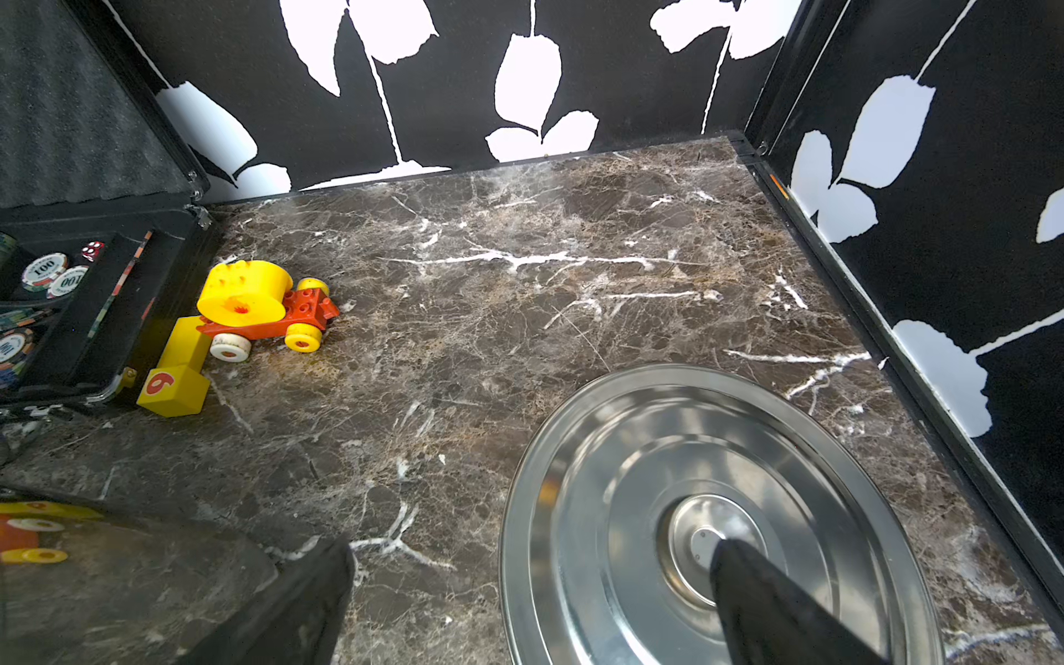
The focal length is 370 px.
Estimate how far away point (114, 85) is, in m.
0.32
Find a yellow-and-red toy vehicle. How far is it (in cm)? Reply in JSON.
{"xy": [249, 303], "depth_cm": 29.9}
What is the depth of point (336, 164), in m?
0.47
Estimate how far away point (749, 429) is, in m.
0.28
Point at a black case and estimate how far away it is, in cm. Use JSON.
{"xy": [101, 174], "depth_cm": 37.3}
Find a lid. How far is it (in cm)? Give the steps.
Position in the image: (674, 458)
Edge pixels: (506, 514), (893, 514)
Apparent span = 893 - 506 = 387 px
Actual span ≈ 26.3 cm
Depth = focal length * actual span / apparent span = 370 * 26.3 / 387 = 25.1 cm
